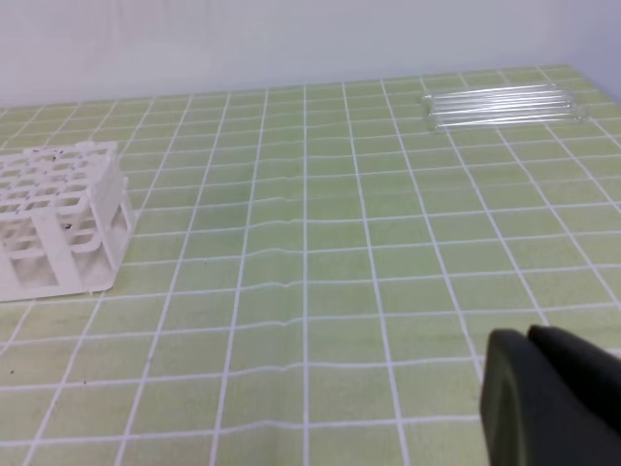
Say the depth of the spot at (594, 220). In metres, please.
~0.436 metres
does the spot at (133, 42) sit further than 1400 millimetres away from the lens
no
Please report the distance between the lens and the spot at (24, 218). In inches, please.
~14.7 inches
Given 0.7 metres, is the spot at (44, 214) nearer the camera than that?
yes
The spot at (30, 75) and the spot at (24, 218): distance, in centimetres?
~45.9 centimetres
